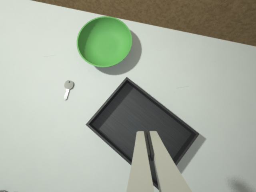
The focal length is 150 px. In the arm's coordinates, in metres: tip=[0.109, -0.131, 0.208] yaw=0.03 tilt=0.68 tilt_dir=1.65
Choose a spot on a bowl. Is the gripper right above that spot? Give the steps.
Bowl: at (104, 41)
Spot straight below the gripper: (138, 128)
Error right in the image ≈ -0.071 m
Error up in the image ≈ 0.195 m
Image right, in the arm's axes = (cos(yaw), sin(yaw)) = (cos(0.03), sin(0.03)) = (1.000, 0.030)
Image up, in the arm's axes = (-sin(yaw), cos(yaw)) = (-0.030, 1.000)
Move = error right × image right + error up × image up = -0.071 × (1.000, 0.030) + 0.195 × (-0.030, 1.000) = (-0.077, 0.193) m
Target = tip + move = (0.109, -0.131) + (-0.077, 0.193) = (0.032, 0.062) m
Distance to move = √((-0.077)² + 0.193²) = 0.208 m
Lined up (within 0.02 m)? 0.208 ≥ 0.02, so no
